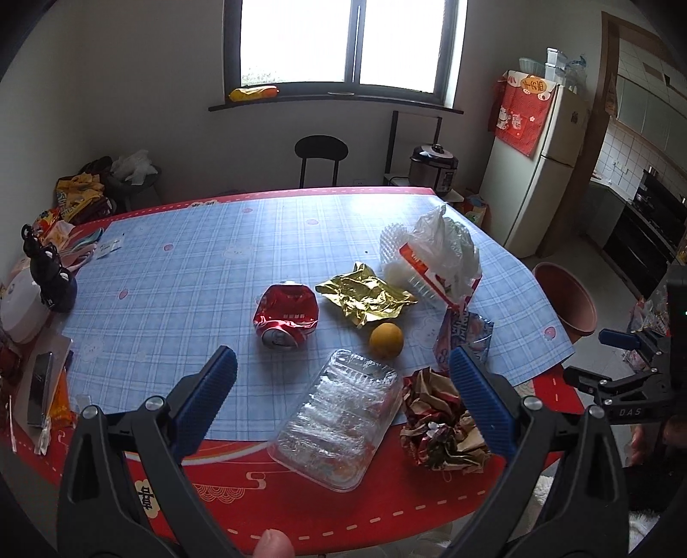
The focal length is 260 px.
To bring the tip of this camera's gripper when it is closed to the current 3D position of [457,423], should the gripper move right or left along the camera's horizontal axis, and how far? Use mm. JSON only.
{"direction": "right", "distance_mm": 136}

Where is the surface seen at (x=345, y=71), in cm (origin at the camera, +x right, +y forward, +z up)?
(1.3, 121.7, 119.8)

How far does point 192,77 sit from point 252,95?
1.140ft

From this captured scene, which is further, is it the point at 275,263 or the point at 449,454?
the point at 275,263

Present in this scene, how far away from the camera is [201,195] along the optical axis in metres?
1.32

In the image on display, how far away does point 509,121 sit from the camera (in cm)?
129.3

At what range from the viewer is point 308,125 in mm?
1275

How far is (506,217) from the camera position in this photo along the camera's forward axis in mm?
1593

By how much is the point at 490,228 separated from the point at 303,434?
6.507 feet

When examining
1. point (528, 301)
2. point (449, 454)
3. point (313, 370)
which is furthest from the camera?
point (528, 301)

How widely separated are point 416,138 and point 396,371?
5.273ft

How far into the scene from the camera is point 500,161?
59.01 inches

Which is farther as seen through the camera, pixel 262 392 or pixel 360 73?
pixel 360 73

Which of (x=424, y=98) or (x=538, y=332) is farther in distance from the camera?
(x=424, y=98)

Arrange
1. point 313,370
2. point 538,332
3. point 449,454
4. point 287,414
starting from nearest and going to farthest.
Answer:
point 449,454 → point 287,414 → point 313,370 → point 538,332

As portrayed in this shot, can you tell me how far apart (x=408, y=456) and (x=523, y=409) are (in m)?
0.24

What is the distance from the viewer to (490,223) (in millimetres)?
1755

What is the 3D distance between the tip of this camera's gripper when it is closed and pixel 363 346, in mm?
261

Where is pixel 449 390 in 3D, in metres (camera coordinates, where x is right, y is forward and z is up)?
(0.125, 0.275, -0.137)

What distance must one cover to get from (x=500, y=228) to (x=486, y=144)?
0.67 m

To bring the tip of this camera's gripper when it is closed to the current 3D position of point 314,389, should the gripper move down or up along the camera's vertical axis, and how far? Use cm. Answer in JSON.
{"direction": "down", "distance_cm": 10.4}

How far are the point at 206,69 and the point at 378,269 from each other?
1.30 meters

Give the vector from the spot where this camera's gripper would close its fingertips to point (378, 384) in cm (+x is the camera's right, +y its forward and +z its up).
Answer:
(4.4, 17.5, -10.0)

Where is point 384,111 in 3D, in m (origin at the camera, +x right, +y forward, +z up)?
(0.239, 1.338, 0.966)

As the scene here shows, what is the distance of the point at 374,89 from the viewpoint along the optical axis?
1.33 meters

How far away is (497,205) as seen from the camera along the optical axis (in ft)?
5.38

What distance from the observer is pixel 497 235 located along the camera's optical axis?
171.5 centimetres
